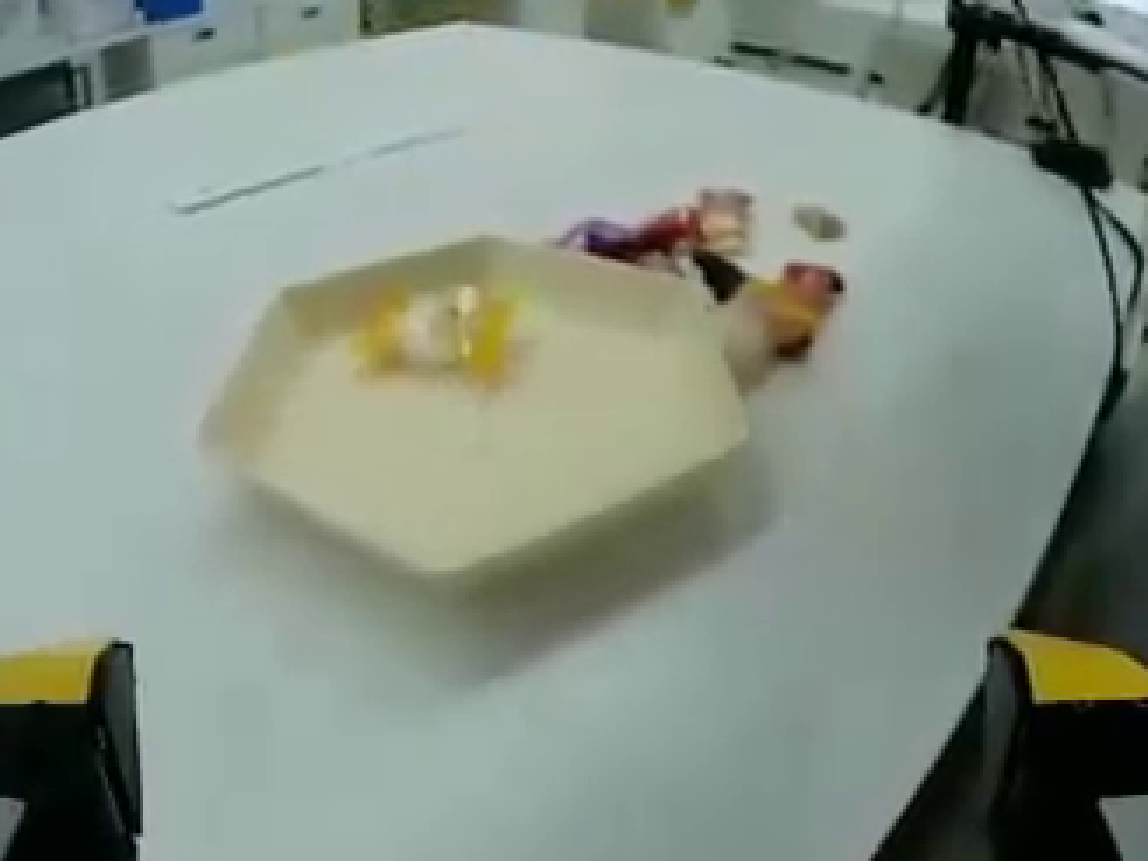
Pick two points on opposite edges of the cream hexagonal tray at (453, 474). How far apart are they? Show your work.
Actual size ≈ 20.2 cm
Edges: (243, 475), (719, 332)
Apparent size = √((719 - 243)² + (475 - 332)²) = 497 px
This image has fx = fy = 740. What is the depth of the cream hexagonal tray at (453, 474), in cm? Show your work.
Depth = focal length × actual size / apparent size = 740 × 20.2 / 497 = 30.1 cm
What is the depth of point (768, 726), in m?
0.185
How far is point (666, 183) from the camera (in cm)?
55.6
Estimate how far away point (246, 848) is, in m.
0.149
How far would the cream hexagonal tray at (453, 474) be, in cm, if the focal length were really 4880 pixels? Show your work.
Depth = focal length × actual size / apparent size = 4880 × 20.2 / 497 = 198.3 cm
